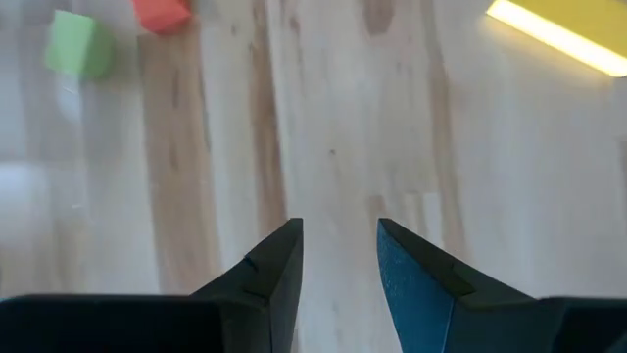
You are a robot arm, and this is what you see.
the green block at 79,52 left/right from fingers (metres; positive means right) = -0.153
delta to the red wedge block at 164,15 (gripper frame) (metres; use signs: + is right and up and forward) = -0.101, 0.084, 0.114
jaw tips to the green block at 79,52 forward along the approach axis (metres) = 0.107
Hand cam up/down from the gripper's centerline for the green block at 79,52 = up
